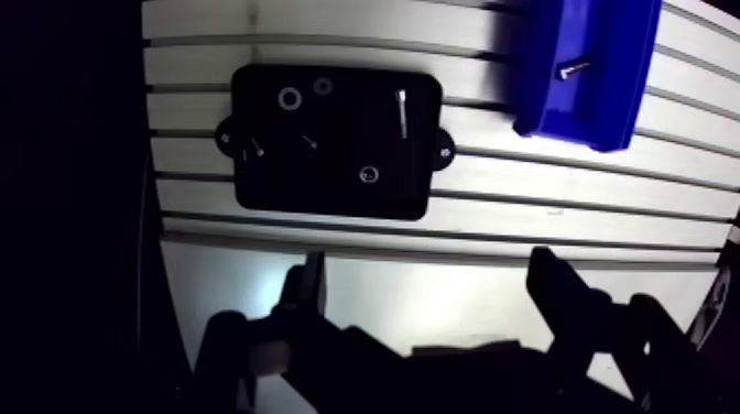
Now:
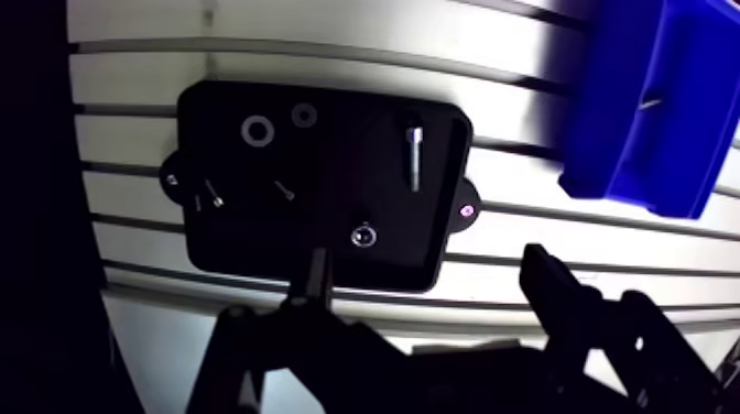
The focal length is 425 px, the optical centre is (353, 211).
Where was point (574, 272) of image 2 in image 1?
[539, 206]
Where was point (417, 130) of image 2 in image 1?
[402, 91]
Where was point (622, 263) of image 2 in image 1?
[581, 199]
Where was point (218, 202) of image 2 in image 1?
[260, 152]
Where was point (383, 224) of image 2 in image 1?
[383, 164]
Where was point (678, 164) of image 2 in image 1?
[608, 109]
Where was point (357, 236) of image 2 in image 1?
[364, 174]
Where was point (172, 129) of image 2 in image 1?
[226, 100]
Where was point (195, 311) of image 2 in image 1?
[238, 247]
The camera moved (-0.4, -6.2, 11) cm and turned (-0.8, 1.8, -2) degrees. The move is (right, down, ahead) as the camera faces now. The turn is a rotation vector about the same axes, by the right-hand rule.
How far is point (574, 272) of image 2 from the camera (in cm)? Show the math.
Match in image 1: (539, 206)
Lens distortion: too large to triangulate
Depth by eye ≈ 34.9 cm
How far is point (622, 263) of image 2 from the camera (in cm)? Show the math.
Match in image 1: (581, 199)
Lens distortion: too large to triangulate
Depth by eye ≈ 34.3 cm
